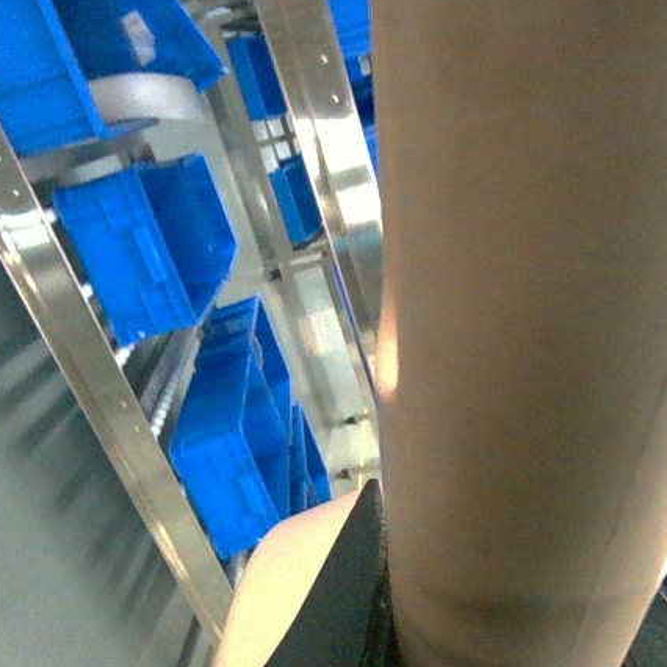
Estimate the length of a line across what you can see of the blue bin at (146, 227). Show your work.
Real size: about 28.7 cm
Endpoints: (125, 170), (183, 326)
Apparent size = sqrt((183 - 125)^2 + (326 - 170)^2) = 166 px
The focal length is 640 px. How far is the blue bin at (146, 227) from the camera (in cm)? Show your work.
Depth = focal length * real size / apparent size = 640 * 28.7 / 166 = 110.7 cm
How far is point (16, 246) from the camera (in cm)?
100.0
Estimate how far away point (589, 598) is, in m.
0.060
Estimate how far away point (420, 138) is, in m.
0.047
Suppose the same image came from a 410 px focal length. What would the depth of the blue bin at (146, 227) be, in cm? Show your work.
Depth = focal length * real size / apparent size = 410 * 28.7 / 166 = 70.9 cm
